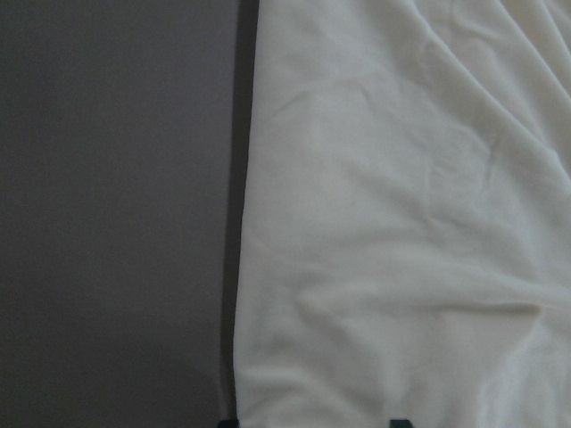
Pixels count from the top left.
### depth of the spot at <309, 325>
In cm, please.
16.8 centimetres

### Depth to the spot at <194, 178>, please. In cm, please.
16.7 centimetres

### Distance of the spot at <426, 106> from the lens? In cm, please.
19.4 centimetres

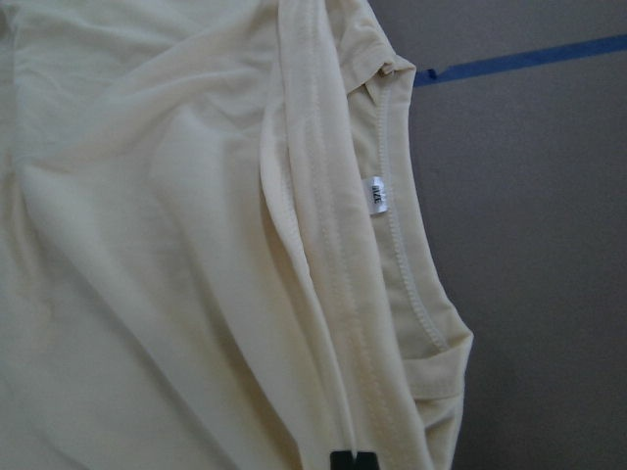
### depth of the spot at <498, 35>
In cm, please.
25.8 centimetres

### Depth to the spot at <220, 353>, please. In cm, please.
20.5 centimetres

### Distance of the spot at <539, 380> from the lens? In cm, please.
19.1 centimetres

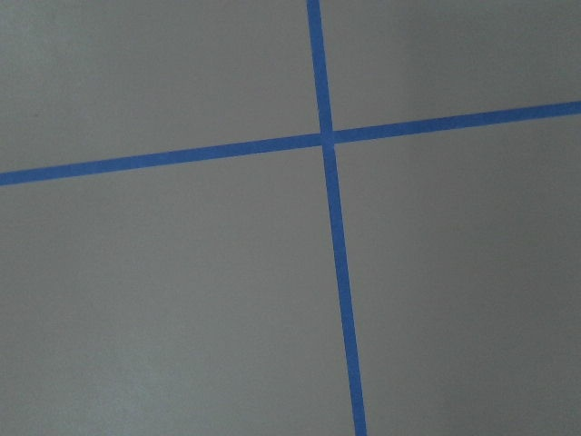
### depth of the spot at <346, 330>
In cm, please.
34.8 centimetres

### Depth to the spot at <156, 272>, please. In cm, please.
34.5 centimetres

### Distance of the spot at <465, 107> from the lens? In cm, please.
33.0 centimetres

